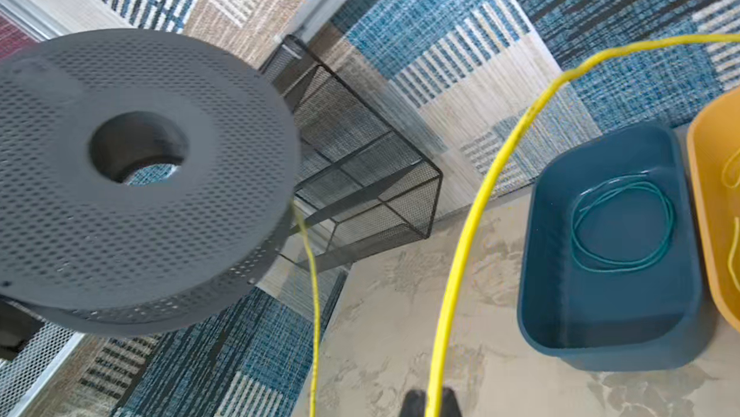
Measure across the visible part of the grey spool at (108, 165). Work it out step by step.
Actual span ≈ 19.2 cm
Edges: (83, 331), (129, 29)
Span in pixels = √((129 − 83)² + (331 − 29)²) = 305 px
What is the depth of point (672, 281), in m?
0.377
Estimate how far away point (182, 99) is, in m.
0.275
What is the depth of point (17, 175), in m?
0.223
